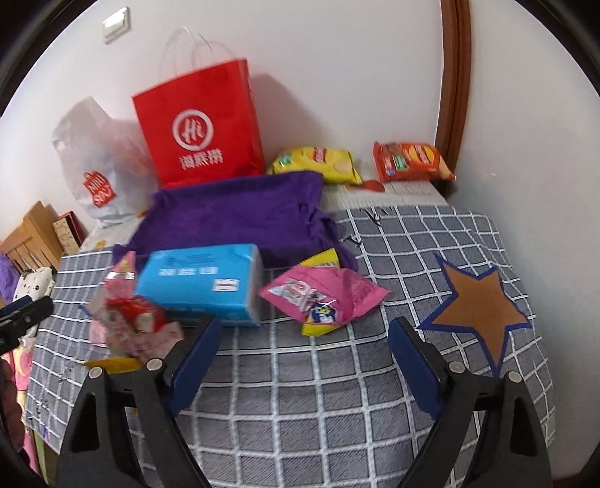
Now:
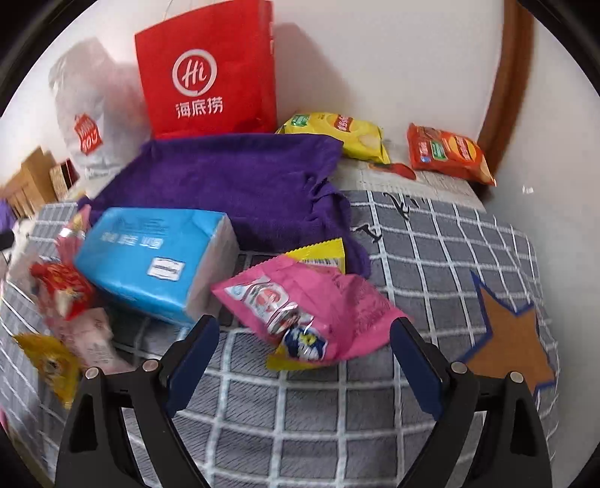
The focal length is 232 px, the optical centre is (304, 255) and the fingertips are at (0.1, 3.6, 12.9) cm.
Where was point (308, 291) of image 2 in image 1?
[321, 281]
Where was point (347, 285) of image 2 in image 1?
[342, 274]
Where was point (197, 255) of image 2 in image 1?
[246, 273]
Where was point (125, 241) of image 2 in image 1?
[184, 273]
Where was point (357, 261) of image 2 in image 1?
[347, 261]
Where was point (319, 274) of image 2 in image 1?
[325, 271]
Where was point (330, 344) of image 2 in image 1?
[339, 311]
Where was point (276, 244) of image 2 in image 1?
[290, 260]
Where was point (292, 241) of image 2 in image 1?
[302, 255]
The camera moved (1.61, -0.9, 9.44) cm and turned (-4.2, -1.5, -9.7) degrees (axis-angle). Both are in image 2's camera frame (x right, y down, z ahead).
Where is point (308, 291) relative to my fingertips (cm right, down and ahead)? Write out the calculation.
In image 1: (321, 281)
Lens distortion: small
With the camera's turn undone = (321, 281) rotated by (4.2, 1.5, 9.7) degrees = (324, 267)
Disparity in y = 267 - 291 = -24 px
Pixels from centre = 267 - 255 = 12 px
Depth = (focal length * move down - pixels from centre * move ahead) / disparity = (232 * (-0.9) - 12 * 9.44) / (-24) = (-208.8 - 113.28) / (-24) = -322.08 / (-24) = 13.4 cm
Right of the camera = (x - centre x) * depth / focal length = (308 - 304) * 13.4 / 232 = 0.2 cm
Down from the camera = (y - centre y) * depth / focal length = (291 - 255) * 13.4 / 232 = 2.1 cm
From the fingertips = (right, down, depth) - fingertips = (0.2, 2.1, 13.4) - (0.1, 3.6, 12.9) = (0.1, -1.5, 0.5) cm
If I closed now, would that point be between the fingertips? maybe
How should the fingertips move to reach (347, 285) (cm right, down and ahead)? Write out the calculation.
In image 1: (342, 274)
Lens distortion: too large to triangulate
Depth ≈ 14.1 cm
Right of the camera = (x - centre x) * depth / focal length = (347 - 304) * 14.1 / 232 = 2.6 cm
Down from the camera = (y - centre y) * depth / focal length = (285 - 255) * 14.1 / 232 = 1.8 cm
From the fingertips = (right, down, depth) - fingertips = (2.6, 1.8, 14.1) - (0.1, 3.6, 12.9) = (2.5, -1.8, 1.2) cm
If I closed now, would that point be between the fingertips? no
